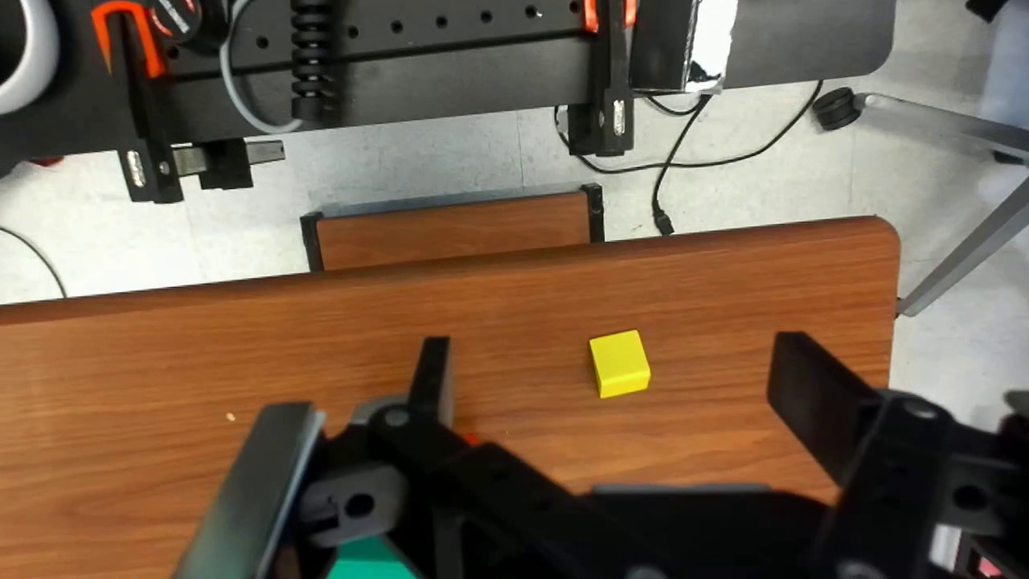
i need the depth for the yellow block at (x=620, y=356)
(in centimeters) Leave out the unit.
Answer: 34.8
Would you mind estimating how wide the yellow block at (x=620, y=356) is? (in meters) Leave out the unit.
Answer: 0.031
